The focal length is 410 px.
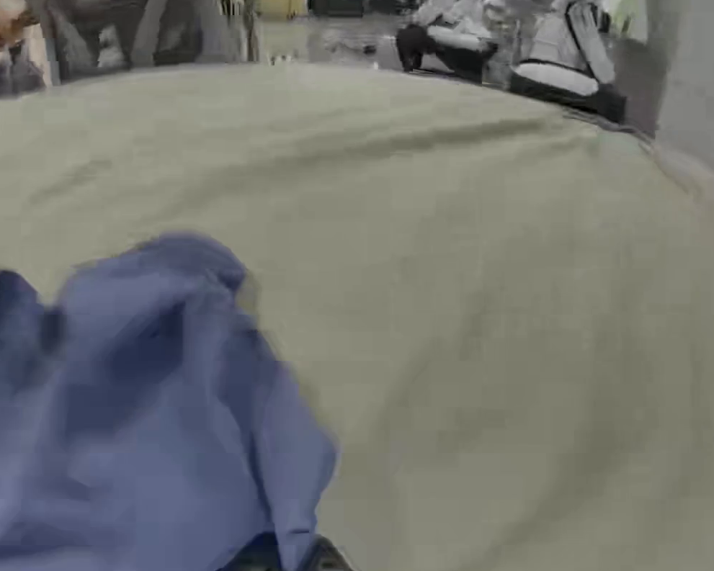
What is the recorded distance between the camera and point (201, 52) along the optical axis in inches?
32.71

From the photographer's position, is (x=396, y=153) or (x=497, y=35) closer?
(x=396, y=153)

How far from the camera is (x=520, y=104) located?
0.524m

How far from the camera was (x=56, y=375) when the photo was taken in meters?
0.118

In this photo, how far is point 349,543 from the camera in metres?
0.107

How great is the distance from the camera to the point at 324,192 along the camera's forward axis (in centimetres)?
26.6

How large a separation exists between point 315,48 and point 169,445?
4.292 metres

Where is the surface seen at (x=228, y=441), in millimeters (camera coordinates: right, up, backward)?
(-38, -47, -113)

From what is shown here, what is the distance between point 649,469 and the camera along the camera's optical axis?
5.21 inches

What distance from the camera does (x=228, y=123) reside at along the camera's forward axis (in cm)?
37.0

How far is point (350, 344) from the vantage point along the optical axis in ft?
0.554

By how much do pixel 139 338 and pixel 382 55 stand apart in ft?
12.777

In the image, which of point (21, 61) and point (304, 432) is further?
point (21, 61)

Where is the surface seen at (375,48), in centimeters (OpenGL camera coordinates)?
(24.6, 232.3, -365.3)

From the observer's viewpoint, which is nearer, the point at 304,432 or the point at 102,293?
the point at 304,432

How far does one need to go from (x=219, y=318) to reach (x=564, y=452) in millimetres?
141

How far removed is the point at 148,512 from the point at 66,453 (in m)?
0.037

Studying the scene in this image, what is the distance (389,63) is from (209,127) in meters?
3.288

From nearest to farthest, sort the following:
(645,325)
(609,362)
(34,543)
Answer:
(34,543), (609,362), (645,325)

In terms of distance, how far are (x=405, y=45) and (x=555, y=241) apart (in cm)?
318.2

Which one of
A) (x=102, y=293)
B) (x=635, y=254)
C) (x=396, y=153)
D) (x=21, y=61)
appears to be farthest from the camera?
(x=21, y=61)

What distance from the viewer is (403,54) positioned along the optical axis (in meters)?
2.898

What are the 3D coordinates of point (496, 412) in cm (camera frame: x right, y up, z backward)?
(5.5, -4.7, -14.9)
